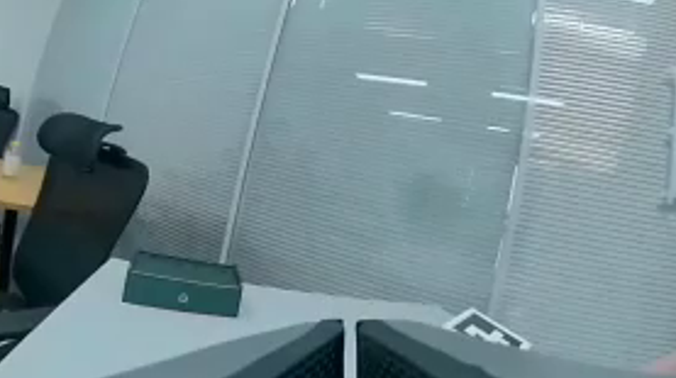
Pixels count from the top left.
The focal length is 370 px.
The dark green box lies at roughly 26.0 inches from the camera.
